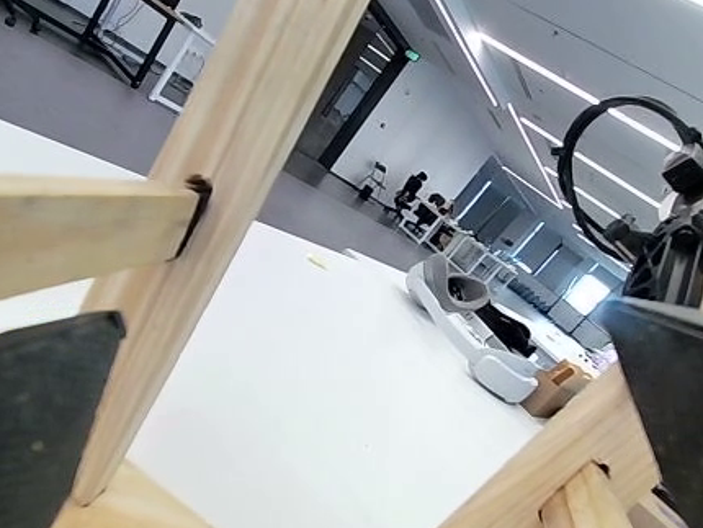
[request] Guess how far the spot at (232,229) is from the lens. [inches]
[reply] 6.9 in
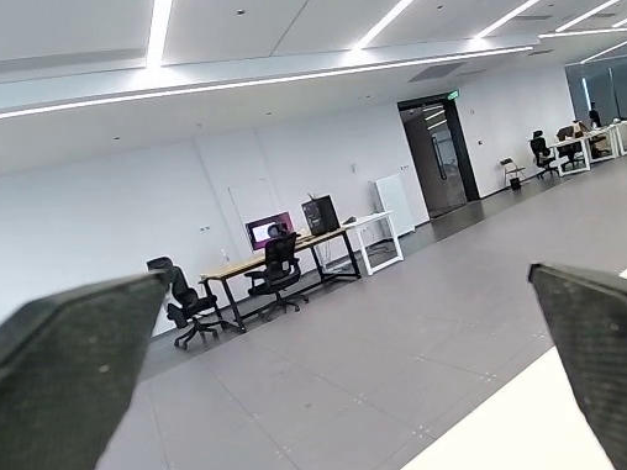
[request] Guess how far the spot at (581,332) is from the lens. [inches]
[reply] 2.7 in
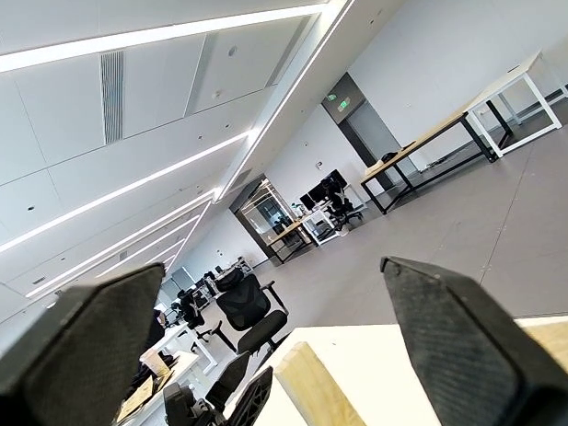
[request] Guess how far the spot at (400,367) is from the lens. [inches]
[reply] 18.1 in
